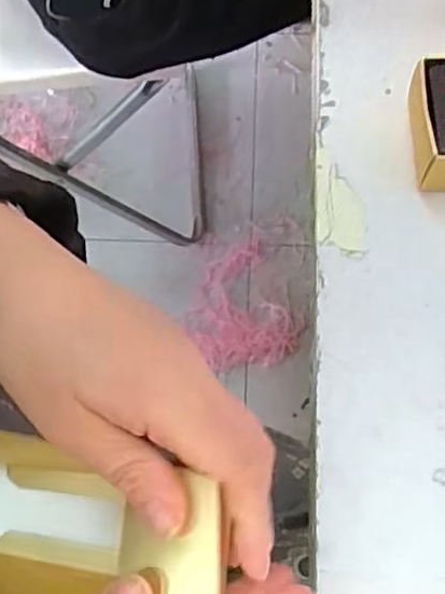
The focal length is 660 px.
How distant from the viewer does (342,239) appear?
1.071 ft

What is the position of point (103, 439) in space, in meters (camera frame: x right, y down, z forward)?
(-0.040, 0.049, 0.218)

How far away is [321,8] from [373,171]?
0.110 metres

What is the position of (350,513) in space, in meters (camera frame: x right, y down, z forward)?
(0.056, 0.095, 0.276)

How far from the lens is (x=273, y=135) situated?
1.217 meters

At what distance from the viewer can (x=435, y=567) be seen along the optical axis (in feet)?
0.871

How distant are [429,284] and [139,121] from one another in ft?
3.331

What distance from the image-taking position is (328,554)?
0.881 ft

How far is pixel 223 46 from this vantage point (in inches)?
28.91

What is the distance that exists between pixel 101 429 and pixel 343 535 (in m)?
0.122

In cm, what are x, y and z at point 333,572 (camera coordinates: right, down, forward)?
(4.7, 11.7, 26.5)

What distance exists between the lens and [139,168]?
1208 millimetres

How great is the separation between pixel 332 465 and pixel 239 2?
51.7cm

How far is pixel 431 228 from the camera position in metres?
0.329

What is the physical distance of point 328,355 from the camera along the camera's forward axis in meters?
0.303

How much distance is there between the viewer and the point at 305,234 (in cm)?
117.1
